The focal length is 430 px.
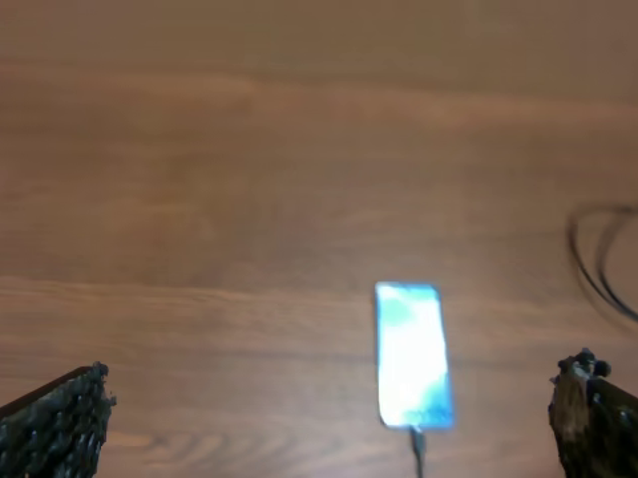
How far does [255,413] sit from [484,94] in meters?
0.596

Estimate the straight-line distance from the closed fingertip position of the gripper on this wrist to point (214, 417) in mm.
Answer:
394

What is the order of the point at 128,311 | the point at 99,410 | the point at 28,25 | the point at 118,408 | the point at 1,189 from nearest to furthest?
the point at 99,410 → the point at 118,408 → the point at 128,311 → the point at 1,189 → the point at 28,25

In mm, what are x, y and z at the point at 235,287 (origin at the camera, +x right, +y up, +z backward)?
(-99, -58, -515)

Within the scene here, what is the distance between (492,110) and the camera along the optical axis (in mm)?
691

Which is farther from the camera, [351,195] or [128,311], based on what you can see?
[351,195]

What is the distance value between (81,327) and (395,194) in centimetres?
42.2

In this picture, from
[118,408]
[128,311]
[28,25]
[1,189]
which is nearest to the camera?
[118,408]

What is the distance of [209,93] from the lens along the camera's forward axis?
0.673 metres

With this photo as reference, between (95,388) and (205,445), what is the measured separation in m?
0.390

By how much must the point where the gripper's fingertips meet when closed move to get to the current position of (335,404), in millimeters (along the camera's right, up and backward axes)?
(19, -141, -362)

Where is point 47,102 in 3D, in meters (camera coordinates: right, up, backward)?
(-0.410, 0.206, -0.643)

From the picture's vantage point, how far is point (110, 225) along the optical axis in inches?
21.52

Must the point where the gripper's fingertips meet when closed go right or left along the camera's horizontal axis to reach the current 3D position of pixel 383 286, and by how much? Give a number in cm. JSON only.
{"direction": "right", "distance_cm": 8.0}

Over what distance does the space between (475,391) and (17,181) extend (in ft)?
2.076

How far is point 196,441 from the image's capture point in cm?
43.1

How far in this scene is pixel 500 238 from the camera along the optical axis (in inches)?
22.55

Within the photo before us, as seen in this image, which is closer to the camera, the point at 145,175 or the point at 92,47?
the point at 145,175

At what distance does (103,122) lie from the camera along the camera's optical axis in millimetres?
630

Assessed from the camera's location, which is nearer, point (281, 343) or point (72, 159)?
point (281, 343)

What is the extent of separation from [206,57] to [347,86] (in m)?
0.227

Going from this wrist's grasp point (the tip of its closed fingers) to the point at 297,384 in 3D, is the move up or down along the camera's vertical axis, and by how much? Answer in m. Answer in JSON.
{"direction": "down", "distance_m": 0.123}

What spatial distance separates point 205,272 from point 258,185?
145 mm

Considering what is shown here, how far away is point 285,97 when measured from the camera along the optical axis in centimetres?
67.8

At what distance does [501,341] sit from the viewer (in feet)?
1.646

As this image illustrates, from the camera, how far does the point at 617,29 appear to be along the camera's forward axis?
2.055ft

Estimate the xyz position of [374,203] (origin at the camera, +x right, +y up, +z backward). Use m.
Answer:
(0.075, 0.048, -0.588)
